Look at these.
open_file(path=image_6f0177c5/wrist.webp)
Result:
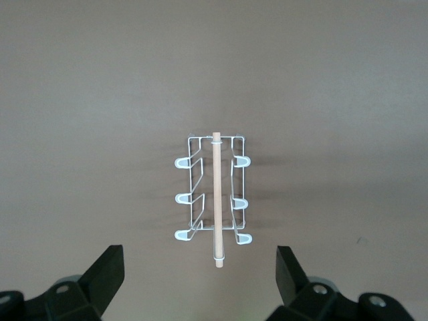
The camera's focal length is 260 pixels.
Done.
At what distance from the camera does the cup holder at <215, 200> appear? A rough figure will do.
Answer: around 461 millimetres
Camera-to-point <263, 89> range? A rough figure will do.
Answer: around 604 millimetres
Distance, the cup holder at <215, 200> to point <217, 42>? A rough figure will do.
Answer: around 366 millimetres
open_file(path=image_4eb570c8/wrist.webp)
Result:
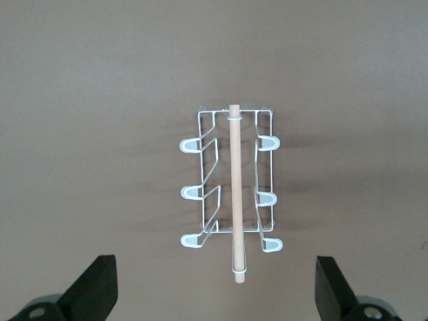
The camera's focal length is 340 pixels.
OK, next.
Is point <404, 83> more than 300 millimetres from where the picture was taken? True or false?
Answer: true
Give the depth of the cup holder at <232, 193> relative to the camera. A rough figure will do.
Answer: around 456 millimetres
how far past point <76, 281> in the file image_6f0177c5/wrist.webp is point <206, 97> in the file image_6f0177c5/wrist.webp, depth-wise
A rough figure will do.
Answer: around 491 millimetres
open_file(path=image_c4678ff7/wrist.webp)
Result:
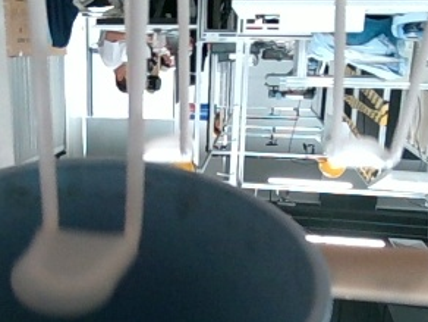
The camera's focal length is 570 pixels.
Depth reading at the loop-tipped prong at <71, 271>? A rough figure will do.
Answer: around 121 millimetres
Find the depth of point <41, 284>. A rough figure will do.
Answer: around 120 millimetres
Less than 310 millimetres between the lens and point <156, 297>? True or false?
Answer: true
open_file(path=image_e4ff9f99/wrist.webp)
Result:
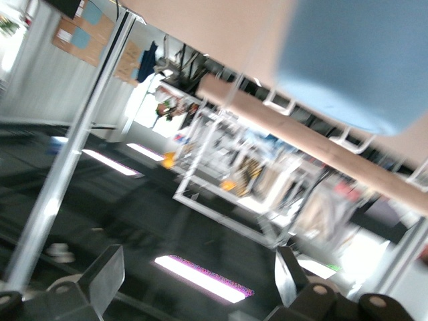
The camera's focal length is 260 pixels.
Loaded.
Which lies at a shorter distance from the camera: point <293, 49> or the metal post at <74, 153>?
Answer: point <293, 49>
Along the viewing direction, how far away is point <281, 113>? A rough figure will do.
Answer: around 154 millimetres
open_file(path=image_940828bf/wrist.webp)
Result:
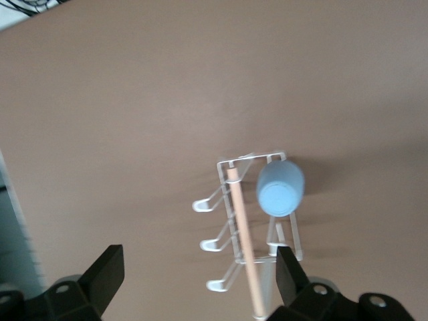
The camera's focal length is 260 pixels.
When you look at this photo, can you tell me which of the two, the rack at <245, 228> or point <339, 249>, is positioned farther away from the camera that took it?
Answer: point <339, 249>
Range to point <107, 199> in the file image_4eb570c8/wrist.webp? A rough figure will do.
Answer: around 655 millimetres
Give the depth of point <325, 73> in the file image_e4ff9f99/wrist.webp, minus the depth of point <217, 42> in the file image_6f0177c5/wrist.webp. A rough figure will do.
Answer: -433 millimetres
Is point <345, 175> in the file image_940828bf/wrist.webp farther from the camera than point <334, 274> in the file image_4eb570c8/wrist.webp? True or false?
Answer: true
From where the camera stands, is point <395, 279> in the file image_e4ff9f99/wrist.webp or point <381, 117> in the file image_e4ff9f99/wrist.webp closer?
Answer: point <381, 117> in the file image_e4ff9f99/wrist.webp
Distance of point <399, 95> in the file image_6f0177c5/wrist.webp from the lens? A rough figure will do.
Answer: around 608 millimetres
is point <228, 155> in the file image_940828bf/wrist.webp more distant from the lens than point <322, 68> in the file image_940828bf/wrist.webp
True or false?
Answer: true
